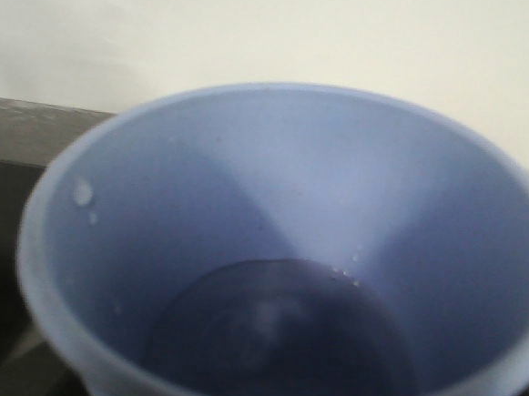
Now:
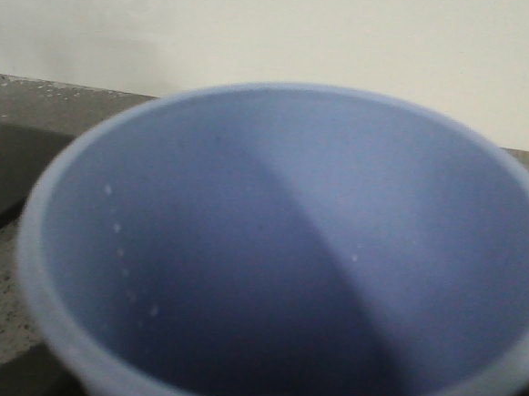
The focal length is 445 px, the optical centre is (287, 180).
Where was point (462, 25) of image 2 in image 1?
[419, 77]
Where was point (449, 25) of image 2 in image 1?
[408, 77]
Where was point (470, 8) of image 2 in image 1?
[425, 66]
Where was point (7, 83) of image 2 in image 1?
out of view
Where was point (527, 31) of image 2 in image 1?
[465, 85]
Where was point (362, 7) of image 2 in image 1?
[341, 59]
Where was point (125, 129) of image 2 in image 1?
moved
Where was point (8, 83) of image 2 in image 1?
out of view
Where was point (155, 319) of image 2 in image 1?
on the gripper
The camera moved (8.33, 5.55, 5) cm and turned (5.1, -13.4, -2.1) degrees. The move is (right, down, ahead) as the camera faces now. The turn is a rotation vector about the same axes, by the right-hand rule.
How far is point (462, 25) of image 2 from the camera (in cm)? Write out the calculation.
Same point in image 1: (419, 77)
Lens distortion: small
Without the rotation = (419, 77) rotated by (-5.1, 13.4, 2.1) degrees = (543, 117)
Shift in y = 117 - 25 = 92 px
Pixels from centre = 117 - 180 = -63 px
Depth = (focal length × move down - pixels from centre × move ahead) / shift = (445 × 5.55 - (-63) × 5) / 92 = (2469.75 - (-315)) / 92 = 2784.75 / 92 = 30.3 cm
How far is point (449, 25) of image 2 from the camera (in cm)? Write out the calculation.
Same point in image 1: (408, 77)
Lens distortion: small
Without the rotation = (408, 77) rotated by (-5.1, 13.4, 2.1) degrees = (530, 117)
Shift in y = 117 - 25 = 92 px
Pixels from centre = 117 - 180 = -63 px
Depth = (focal length × move down - pixels from centre × move ahead) / shift = (445 × 5.55 - (-63) × 5) / 92 = (2469.75 - (-315)) / 92 = 2784.75 / 92 = 30.3 cm
